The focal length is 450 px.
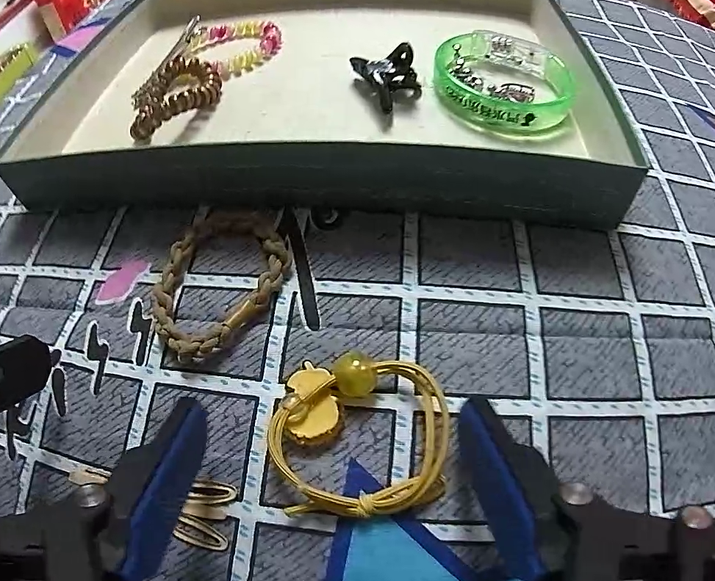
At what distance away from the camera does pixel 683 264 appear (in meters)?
0.156

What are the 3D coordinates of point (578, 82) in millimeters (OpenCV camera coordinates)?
(115, -106, 195)

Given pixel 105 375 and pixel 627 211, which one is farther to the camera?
pixel 627 211

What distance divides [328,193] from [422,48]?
13.5 cm

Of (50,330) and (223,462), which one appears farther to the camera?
(50,330)

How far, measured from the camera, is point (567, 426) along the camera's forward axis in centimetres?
12.7

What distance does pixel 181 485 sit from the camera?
87 mm

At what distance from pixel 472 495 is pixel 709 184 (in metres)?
0.201

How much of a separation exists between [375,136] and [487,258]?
0.076 meters

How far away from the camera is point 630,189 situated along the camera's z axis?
0.144m

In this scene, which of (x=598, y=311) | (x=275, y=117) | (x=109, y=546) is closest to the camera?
(x=109, y=546)

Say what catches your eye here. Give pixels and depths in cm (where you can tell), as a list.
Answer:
- green bangle (505, 94)
- shallow green tray (314, 189): 16.4 cm
- braided tan bracelet (218, 296)

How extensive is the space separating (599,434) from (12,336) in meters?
0.223

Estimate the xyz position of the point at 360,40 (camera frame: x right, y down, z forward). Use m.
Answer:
(0.004, -0.149, 0.241)

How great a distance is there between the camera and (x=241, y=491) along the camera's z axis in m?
0.121

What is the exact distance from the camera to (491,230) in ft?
0.551

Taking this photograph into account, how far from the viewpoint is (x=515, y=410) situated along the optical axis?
13.1 cm

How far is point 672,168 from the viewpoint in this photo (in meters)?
0.186
